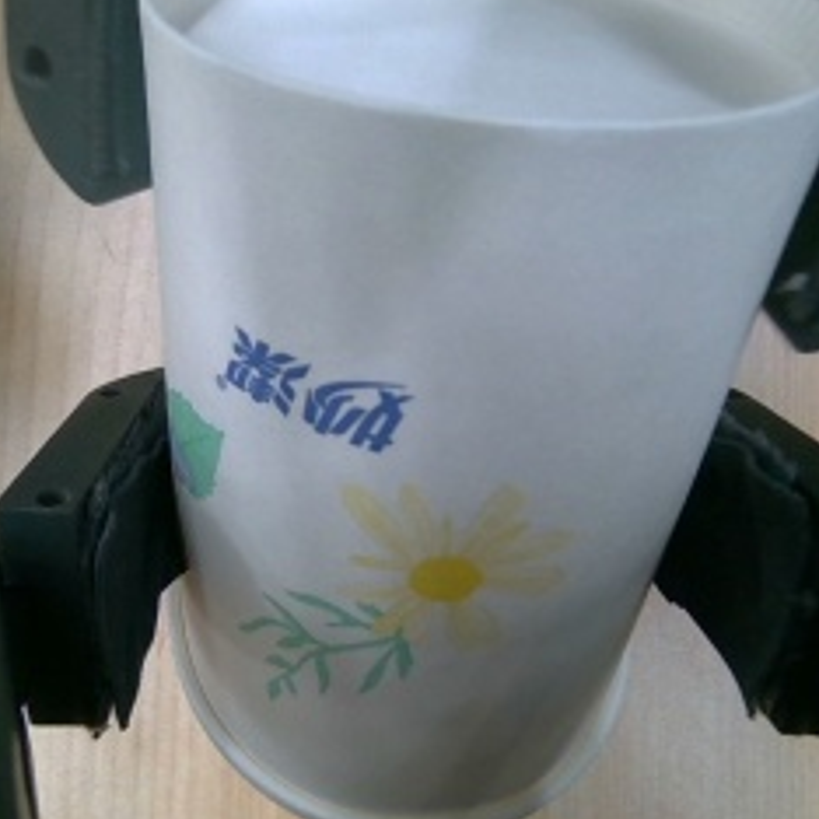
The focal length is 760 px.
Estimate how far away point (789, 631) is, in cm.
6.1
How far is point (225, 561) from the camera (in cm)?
6.7
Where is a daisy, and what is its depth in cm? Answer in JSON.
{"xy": [449, 568], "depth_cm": 5.8}
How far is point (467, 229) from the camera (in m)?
0.043
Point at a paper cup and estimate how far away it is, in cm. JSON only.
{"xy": [484, 180], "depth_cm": 4.1}
